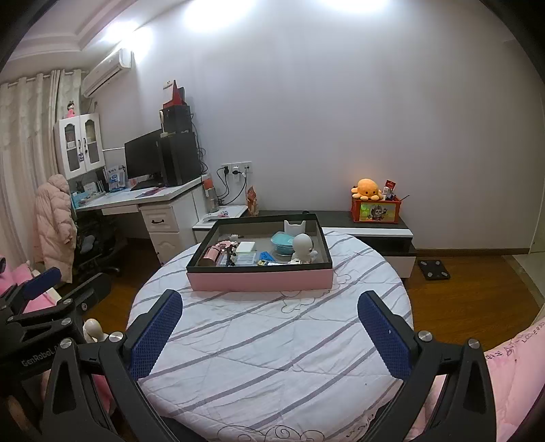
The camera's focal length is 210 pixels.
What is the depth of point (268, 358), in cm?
26.0
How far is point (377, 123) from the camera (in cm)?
116.7
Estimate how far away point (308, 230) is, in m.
0.57
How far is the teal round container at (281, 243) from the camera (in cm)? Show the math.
Actual size ≈ 6.0 cm
Edges: (282, 231), (282, 255)
Apparent size = 255 - 231 = 24 px
Depth = focal length * actual size / apparent size = 210 * 6.0 / 24 = 52.5 cm
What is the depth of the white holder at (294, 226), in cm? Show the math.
Actual size ≈ 5.3 cm
Edges: (284, 228), (305, 228)
Apparent size = 305 - 284 = 21 px
Depth = focal length * actual size / apparent size = 210 * 5.3 / 21 = 53.0 cm
